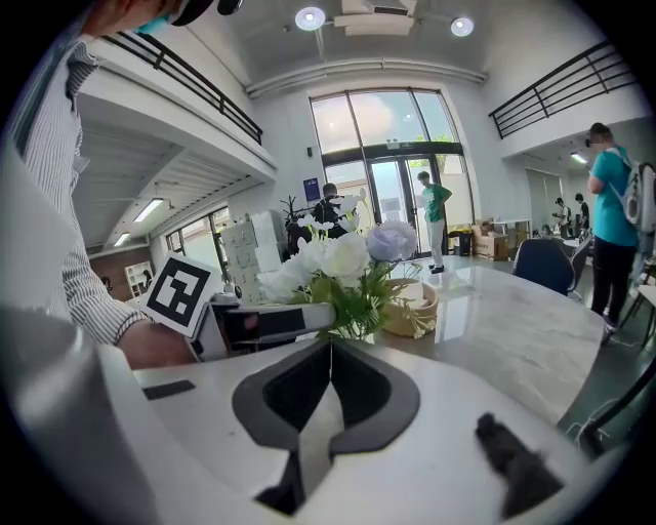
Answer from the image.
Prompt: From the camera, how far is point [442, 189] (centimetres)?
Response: 213.7 centimetres

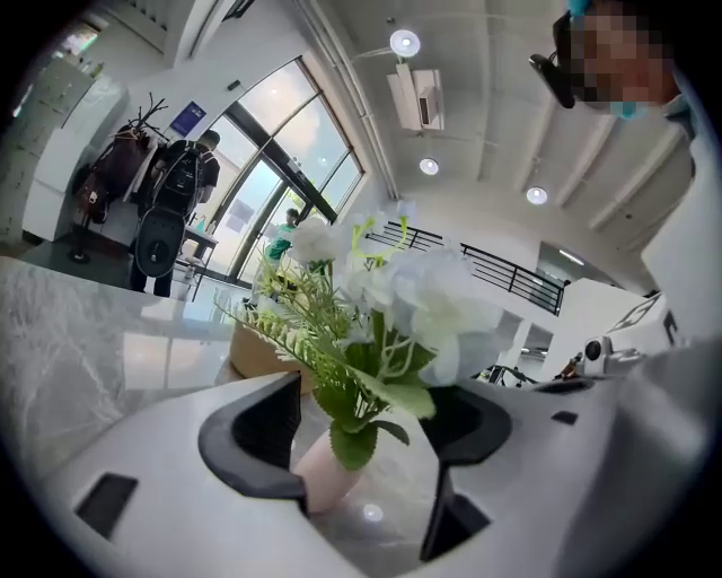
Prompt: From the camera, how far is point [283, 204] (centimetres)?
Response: 312.3 centimetres

